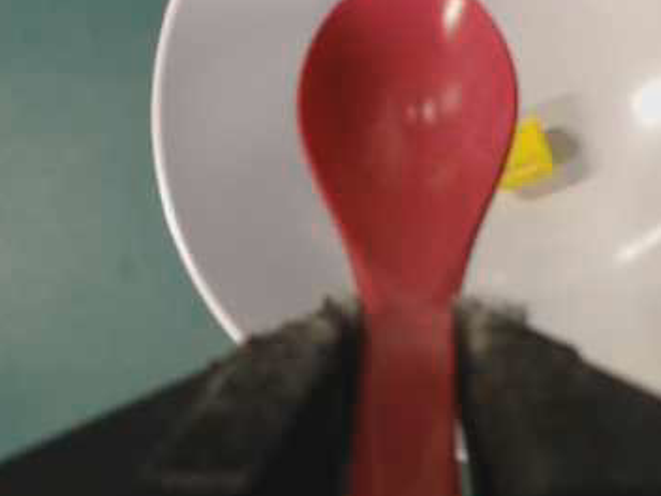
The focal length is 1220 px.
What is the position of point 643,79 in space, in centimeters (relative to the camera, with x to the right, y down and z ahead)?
(6.9, -3.7, 26.7)

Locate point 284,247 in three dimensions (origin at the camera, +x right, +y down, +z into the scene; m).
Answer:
(-0.009, 0.000, 0.253)

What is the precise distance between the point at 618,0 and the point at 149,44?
4.95 inches

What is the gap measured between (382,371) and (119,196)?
0.18 metres

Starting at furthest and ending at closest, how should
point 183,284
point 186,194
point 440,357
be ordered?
point 183,284 → point 186,194 → point 440,357

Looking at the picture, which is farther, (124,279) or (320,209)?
(124,279)

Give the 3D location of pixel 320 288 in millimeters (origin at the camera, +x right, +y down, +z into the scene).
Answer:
(-2, 8, 252)

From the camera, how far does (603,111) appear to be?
269mm

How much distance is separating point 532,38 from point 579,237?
0.154ft

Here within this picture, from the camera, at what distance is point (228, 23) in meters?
0.26

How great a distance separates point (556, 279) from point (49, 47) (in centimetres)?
15.7

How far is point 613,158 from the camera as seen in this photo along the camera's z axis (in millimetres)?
266

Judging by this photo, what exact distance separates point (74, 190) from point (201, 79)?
9.1cm

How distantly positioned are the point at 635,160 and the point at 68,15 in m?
0.16

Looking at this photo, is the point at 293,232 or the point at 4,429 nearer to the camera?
the point at 293,232

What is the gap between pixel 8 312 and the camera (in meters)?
0.34

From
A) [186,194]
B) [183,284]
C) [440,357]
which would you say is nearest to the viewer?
[440,357]

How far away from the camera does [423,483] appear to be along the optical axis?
145 mm

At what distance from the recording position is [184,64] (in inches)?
9.89

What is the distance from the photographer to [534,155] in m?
0.26

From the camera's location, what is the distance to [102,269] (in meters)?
0.33

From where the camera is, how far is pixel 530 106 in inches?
10.71

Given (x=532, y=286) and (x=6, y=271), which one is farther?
(x=6, y=271)
